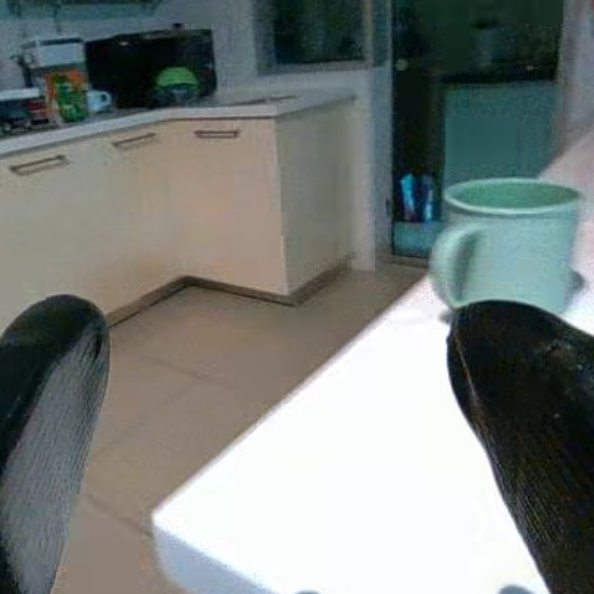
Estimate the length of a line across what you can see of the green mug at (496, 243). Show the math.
Physical span ≈ 7.5 cm
Opposite edges: (435, 240), (574, 247)
Span in pixels = √((574 - 435)² + (247 - 240)²) = 139 px
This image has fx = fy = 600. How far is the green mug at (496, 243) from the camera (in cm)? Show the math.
Distance = focal length · physical span / span in pixels = 600 · 7.5 / 139 = 32.4 cm
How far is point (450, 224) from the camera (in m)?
0.350
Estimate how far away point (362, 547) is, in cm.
20.9
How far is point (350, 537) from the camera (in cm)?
21.4
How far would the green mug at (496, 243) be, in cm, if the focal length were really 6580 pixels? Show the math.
Distance = focal length · physical span / span in pixels = 6580 · 7.5 / 139 = 355.0 cm
